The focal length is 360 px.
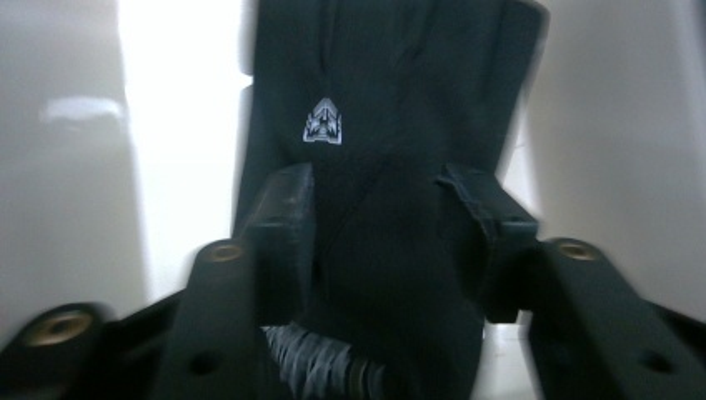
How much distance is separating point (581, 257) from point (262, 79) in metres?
0.119

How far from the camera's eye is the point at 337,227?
13.1 cm

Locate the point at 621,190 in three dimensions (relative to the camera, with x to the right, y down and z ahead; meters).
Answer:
(0.135, -0.004, 0.179)

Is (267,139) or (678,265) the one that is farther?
(678,265)

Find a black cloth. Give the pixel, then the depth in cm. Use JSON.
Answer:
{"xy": [392, 107], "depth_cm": 13.1}

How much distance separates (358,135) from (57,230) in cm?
12.4

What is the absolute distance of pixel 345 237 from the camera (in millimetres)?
132

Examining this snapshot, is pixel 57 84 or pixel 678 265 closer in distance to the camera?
pixel 57 84

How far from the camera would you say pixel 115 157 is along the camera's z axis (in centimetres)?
14.7

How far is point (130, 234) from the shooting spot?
146 millimetres

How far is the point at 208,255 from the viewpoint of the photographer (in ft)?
0.242

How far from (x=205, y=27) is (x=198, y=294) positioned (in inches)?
5.38

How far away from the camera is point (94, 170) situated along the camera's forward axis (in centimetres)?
14.5

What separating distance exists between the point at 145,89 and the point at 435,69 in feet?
0.393

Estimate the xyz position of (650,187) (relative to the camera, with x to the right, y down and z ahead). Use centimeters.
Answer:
(15.1, -0.6, 18.0)

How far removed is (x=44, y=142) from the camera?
0.142m

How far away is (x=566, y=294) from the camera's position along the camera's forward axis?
0.062 m

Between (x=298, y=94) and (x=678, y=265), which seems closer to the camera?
(x=298, y=94)
